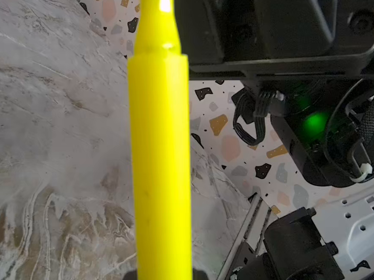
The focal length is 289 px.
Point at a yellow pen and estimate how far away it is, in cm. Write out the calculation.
Pixel: (159, 146)
Endpoints: (131, 148), (190, 146)
Size in the image = sqrt((190 - 131)^2 + (148 - 146)^2) = 59 px
Actual size ≈ 1.5 cm
Distance from the camera = focal length * actual size / size in the image = 289 * 1.5 / 59 = 7.3 cm
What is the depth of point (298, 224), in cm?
36.5
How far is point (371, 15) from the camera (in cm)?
9.7
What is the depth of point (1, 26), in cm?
47.6
